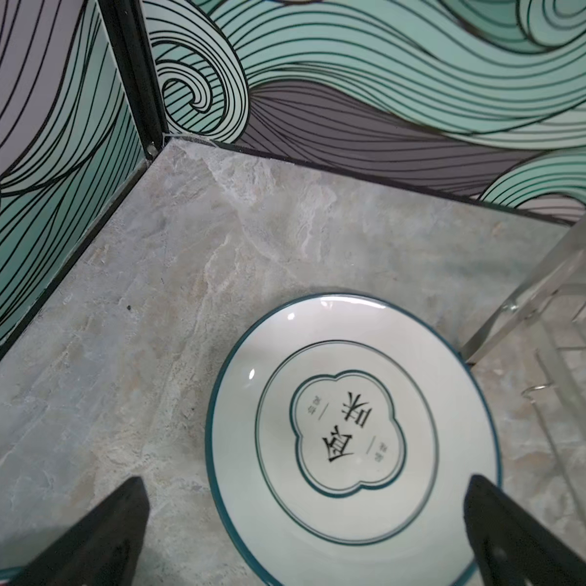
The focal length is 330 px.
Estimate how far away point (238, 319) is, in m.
0.287
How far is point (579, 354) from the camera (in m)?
0.303
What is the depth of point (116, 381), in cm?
24.8
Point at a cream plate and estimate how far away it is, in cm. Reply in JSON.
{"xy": [349, 432], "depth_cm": 23.9}
